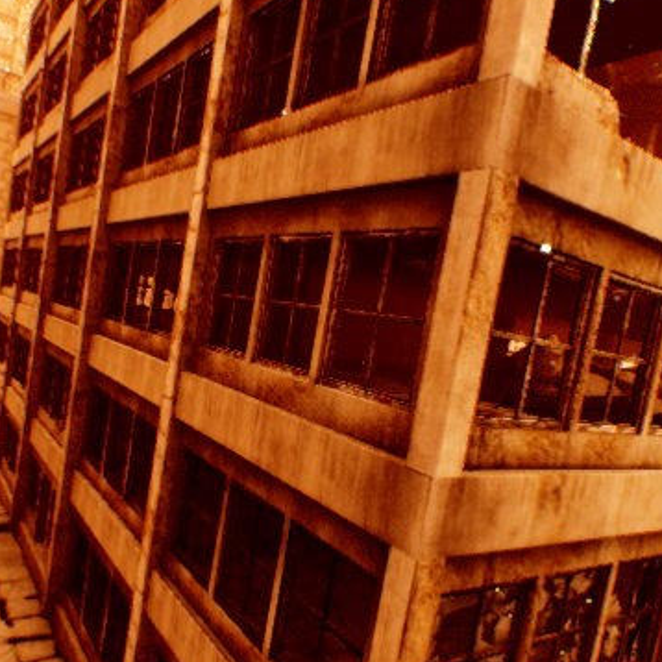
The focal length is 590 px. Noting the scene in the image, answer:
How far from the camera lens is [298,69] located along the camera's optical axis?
23.5ft

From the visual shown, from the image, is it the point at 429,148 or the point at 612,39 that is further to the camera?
the point at 612,39

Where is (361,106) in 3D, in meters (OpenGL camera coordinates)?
(0.27, 2.20, -6.07)

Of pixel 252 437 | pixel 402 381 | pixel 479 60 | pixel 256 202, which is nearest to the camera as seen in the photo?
pixel 479 60

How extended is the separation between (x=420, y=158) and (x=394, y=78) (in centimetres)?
110

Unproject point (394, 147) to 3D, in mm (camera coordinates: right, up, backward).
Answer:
(535, 1594, -5387)

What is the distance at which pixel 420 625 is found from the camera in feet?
15.2

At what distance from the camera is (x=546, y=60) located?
16.1ft

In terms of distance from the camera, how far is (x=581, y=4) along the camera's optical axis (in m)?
8.20

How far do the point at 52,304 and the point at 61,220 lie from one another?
7.68ft

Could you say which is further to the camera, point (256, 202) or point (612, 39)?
point (612, 39)

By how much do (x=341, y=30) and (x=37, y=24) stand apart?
22788mm

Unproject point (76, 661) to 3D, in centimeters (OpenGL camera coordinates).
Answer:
(-498, -646, -1078)

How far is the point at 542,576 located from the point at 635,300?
988 centimetres

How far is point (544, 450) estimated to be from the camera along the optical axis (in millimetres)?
5569

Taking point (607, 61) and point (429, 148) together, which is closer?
point (429, 148)

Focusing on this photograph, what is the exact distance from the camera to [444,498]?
4.63 meters

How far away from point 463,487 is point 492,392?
11801 millimetres

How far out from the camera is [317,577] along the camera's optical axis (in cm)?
937

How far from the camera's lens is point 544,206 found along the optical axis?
5.13 m

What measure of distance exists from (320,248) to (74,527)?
8.14 meters

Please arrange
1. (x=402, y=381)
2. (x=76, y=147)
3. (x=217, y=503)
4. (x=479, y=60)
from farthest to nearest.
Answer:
(x=76, y=147) → (x=402, y=381) → (x=217, y=503) → (x=479, y=60)

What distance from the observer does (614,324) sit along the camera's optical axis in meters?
16.5
